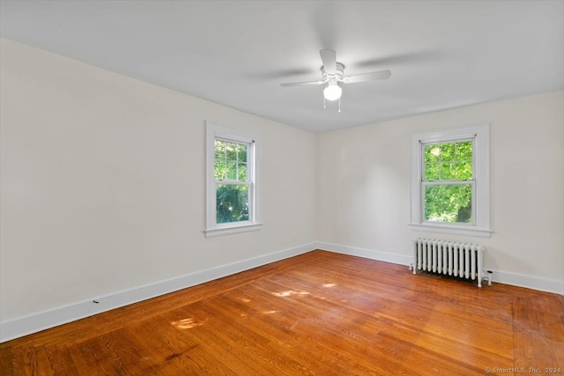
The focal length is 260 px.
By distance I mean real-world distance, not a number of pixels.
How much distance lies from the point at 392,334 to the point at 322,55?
2476 millimetres

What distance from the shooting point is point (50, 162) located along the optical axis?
2.43 meters

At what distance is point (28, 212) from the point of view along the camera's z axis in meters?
2.32

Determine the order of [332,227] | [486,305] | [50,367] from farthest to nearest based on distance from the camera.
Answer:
[332,227] > [486,305] > [50,367]

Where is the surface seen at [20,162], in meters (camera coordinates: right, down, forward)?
(-2.29, -0.22, 2.28)

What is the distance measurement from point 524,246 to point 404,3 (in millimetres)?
3553

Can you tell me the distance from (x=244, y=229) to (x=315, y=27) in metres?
3.00

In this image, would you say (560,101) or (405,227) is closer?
(560,101)

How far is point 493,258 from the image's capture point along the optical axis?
3645mm

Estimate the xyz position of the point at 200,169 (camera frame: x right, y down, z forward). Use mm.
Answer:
(-1129, -256, 3602)

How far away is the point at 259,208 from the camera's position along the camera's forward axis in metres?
4.43

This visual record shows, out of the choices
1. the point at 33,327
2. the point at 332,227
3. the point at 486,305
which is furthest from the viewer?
the point at 332,227

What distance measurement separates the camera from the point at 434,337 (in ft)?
7.42

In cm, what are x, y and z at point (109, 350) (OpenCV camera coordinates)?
(-139, 131, 210)

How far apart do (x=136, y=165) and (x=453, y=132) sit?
174 inches

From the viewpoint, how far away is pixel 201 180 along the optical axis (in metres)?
3.61

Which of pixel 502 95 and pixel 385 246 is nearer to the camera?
pixel 502 95

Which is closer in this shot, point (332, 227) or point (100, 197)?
point (100, 197)

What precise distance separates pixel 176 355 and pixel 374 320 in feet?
5.99

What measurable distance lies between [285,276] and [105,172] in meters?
2.69

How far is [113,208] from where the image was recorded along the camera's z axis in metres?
2.81

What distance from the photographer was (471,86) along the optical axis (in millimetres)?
3094

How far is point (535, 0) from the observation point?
5.53ft
